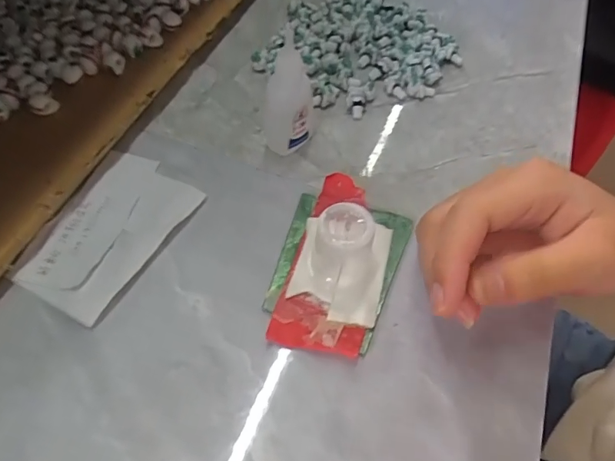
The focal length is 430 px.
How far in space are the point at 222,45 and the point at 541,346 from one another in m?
0.308

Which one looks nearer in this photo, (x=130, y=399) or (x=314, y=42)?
(x=130, y=399)

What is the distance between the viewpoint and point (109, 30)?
0.314m

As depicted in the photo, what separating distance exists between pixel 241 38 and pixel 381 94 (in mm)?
129

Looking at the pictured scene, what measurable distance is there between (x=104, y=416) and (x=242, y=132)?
186 mm

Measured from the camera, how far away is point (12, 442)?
0.188 meters

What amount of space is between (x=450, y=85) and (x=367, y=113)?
7.3cm

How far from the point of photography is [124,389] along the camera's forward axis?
0.654 ft

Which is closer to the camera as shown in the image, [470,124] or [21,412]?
[21,412]

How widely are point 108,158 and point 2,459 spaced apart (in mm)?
170

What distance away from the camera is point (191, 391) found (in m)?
0.200

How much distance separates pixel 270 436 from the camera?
19.0cm

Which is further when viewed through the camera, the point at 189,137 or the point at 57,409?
the point at 189,137

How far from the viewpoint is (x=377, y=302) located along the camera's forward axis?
22.4cm

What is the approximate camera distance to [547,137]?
29.6 centimetres

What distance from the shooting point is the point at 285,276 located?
0.755 ft

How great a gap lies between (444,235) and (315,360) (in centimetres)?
8.6

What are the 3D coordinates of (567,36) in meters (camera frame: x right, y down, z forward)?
(0.223, -0.166, 0.366)

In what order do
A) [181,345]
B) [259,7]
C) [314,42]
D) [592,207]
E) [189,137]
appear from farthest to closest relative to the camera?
[259,7] → [314,42] → [189,137] → [181,345] → [592,207]

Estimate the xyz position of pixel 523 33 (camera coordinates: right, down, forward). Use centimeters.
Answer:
(18.4, -16.9, 36.6)

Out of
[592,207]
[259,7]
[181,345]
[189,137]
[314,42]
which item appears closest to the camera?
[592,207]

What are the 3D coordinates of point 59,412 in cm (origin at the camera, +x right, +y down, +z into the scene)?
(-11.3, 8.3, 19.4)

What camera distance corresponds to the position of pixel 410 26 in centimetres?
35.0
